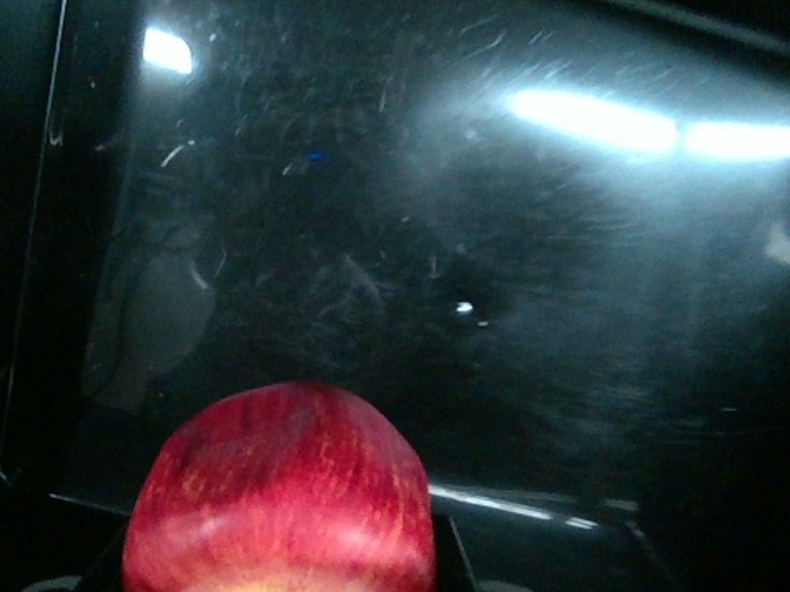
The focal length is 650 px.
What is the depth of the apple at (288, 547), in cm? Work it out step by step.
True size: about 6.2 cm
Edge pixels: (123, 547), (434, 547)
Size in the image = 434 - 123 = 311 px
Distance = focal length * true size / size in the image = 650 * 6.2 / 311 = 13.0 cm
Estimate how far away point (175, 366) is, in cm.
23.2
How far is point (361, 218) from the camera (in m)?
0.216
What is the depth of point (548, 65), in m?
0.201
